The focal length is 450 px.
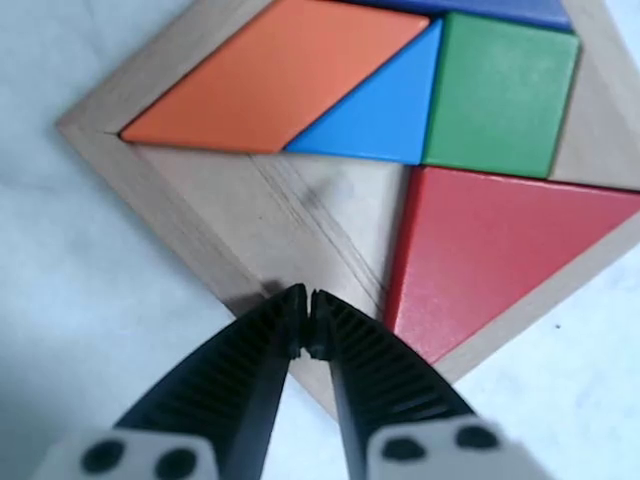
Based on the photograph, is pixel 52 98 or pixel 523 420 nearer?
pixel 52 98

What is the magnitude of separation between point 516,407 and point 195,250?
116 millimetres

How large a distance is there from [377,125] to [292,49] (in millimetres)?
28

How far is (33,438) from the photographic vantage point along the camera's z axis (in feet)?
0.41

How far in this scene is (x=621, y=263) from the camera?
0.14m

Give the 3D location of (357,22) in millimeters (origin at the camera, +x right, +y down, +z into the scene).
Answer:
(7, -53, 110)

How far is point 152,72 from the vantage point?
0.11 meters

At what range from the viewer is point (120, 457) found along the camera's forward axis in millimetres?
68

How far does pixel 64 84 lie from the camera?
0.11 metres

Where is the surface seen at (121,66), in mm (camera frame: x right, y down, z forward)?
(-49, -41, 107)

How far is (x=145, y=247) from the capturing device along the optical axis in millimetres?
118

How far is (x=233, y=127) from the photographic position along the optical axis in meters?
0.11

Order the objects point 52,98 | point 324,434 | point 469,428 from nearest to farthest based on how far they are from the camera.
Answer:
point 469,428 < point 52,98 < point 324,434

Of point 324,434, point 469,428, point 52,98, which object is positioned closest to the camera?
point 469,428

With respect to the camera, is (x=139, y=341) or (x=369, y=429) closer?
(x=369, y=429)

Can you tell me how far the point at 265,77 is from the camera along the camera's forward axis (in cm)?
10.9

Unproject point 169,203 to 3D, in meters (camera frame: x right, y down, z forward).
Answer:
(-0.041, -0.009, 0.116)

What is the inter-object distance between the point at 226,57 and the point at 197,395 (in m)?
0.07

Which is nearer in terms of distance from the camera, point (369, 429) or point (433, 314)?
point (369, 429)

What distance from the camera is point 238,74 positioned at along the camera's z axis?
0.354 feet

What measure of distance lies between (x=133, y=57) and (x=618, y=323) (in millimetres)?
165

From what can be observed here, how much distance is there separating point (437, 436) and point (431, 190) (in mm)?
71

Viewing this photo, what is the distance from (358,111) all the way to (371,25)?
0.067ft
